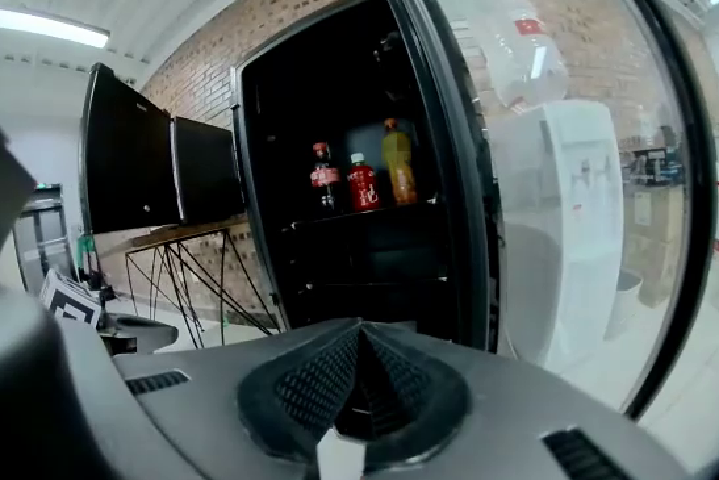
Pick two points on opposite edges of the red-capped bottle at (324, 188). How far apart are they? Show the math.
Physical span ≈ 15.6 cm
Endpoints: (323, 142), (326, 214)
Apparent span = √((326 − 323)² + (214 − 142)²) = 72 px
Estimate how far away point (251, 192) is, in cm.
33.9
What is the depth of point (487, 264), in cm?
18.0
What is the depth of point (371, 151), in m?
0.54
